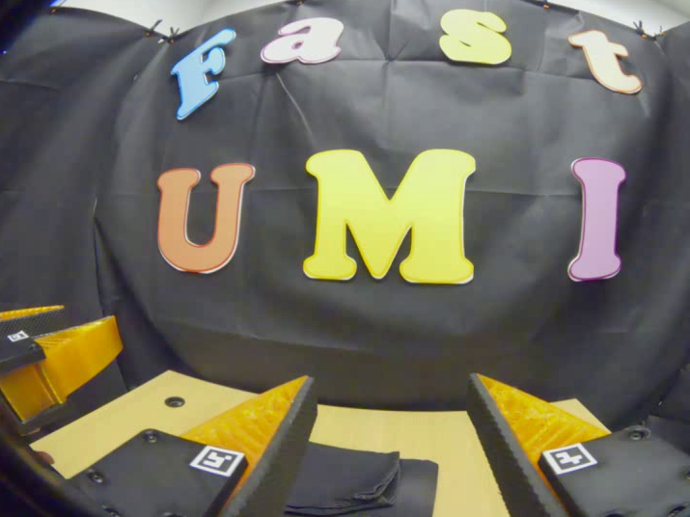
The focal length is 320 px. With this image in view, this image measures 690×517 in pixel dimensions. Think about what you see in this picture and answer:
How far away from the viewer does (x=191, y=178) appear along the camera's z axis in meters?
0.663

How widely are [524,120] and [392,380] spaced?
725mm

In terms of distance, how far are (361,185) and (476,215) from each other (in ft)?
0.797

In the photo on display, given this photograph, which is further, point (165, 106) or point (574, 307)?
point (165, 106)

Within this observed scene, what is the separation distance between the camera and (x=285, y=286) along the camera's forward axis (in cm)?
65.9

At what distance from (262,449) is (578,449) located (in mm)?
99

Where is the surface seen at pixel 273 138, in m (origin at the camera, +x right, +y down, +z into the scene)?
(-0.172, -0.309, 0.652)

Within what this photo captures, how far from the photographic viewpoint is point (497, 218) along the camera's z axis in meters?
0.557

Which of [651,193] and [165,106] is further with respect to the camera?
[165,106]

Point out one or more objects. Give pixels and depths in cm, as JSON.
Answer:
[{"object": "folded jeans", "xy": [364, 489], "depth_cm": 34.2}]

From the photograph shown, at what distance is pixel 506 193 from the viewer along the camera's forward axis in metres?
0.553

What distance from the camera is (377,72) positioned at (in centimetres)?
60.3

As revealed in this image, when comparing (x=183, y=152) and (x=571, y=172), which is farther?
(x=183, y=152)

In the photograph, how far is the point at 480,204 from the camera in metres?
0.565

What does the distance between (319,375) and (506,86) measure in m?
0.879

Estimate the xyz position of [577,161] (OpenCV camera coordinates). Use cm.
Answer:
(50.4, -24.8, 51.0)

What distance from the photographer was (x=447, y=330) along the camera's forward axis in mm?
581

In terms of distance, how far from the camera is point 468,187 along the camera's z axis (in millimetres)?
570
